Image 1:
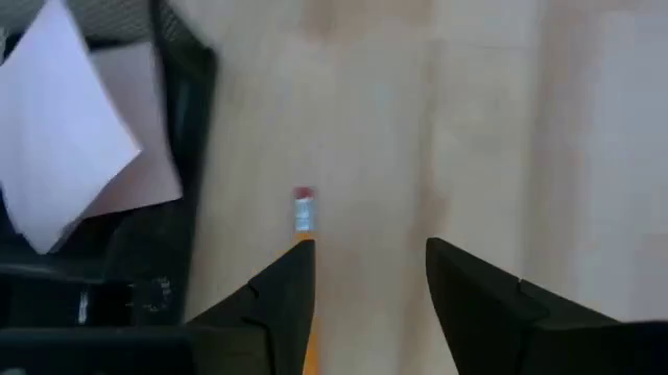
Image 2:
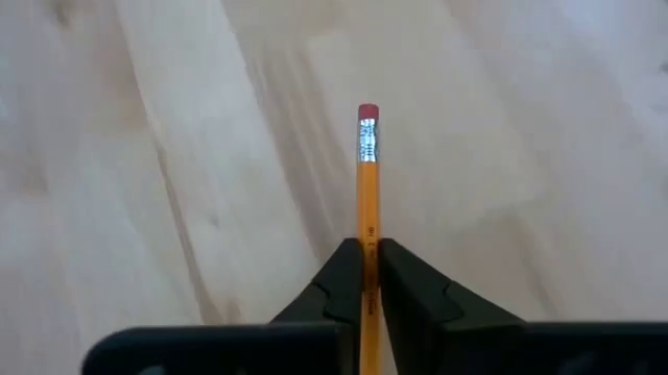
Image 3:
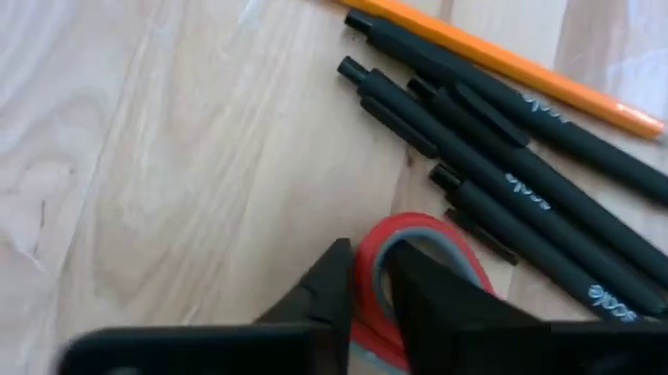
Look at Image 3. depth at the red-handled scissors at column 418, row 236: 106 mm.
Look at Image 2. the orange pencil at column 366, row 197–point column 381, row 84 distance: 56 mm.
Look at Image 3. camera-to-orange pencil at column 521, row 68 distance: 118 mm.
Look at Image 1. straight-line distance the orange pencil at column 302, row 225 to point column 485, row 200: 81 mm.
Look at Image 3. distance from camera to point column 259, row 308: 104 mm.
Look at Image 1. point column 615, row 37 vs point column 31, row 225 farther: Point column 615, row 37.
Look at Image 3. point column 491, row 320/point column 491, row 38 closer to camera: Point column 491, row 320.
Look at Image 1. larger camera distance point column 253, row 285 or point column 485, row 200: Point column 485, row 200.
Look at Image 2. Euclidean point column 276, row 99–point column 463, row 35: 83 mm.
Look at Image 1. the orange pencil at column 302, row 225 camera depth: 151 mm.
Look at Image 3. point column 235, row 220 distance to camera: 105 mm.
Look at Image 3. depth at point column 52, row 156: 100 mm.
